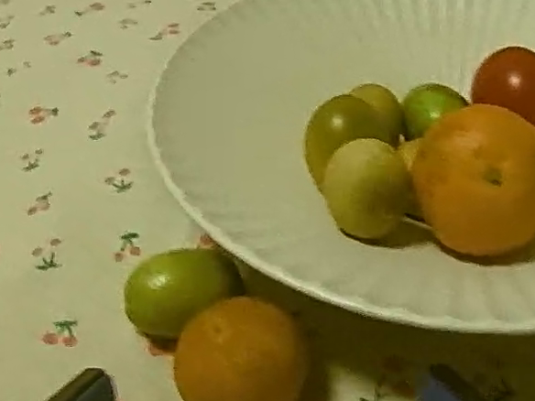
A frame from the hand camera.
Input: Any idea how wide the pale round fruit at <367, 188> is?
(A) 25 mm
(B) 53 mm
(C) 11 mm
Output: (A)
Input: how far is it the pale round fruit at <367, 188> to the red tomato at <515, 80>
(A) 85 mm
(B) 46 mm
(C) 25 mm
Output: (A)
Input: How far does the red tomato at <515, 80> lie from the point of view of this shot?
(A) 115 mm
(B) 58 mm
(C) 229 mm
Output: (C)
Input: How far away does the pale round fruit at <367, 188> sit from the point where this was shot?
(A) 278 mm
(B) 414 mm
(C) 125 mm
(D) 186 mm
Output: (D)
